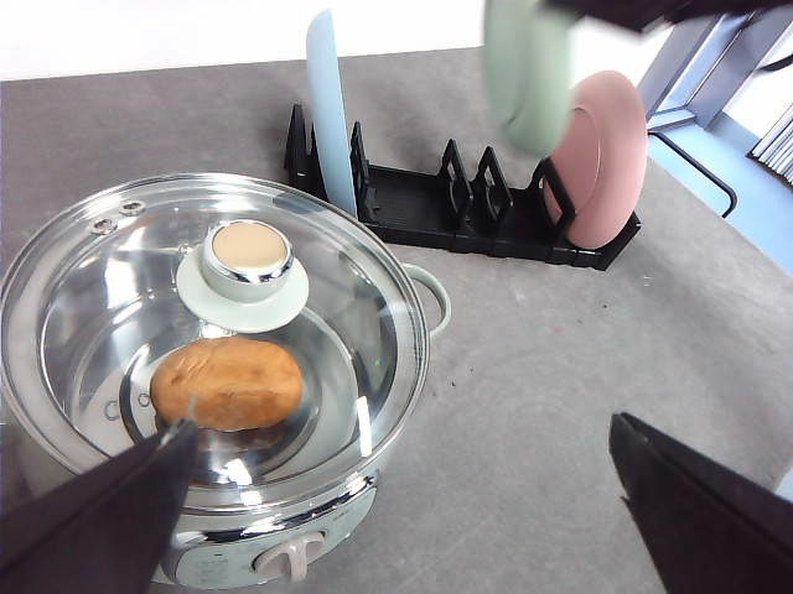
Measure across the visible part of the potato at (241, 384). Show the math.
True span ≈ 9.5 cm
Endpoints: (150, 384), (304, 384)
Span in the image = 304 − 150 = 154 px
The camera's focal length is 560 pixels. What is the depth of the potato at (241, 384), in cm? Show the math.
Distance = focal length × true span ÷ span in the image = 560 × 9.5 ÷ 154 = 34.5 cm
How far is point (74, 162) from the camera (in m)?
0.57
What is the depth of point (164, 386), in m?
0.35
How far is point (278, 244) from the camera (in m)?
0.31
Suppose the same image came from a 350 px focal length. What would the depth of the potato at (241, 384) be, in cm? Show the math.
Distance = focal length × true span ÷ span in the image = 350 × 9.5 ÷ 154 = 21.6 cm
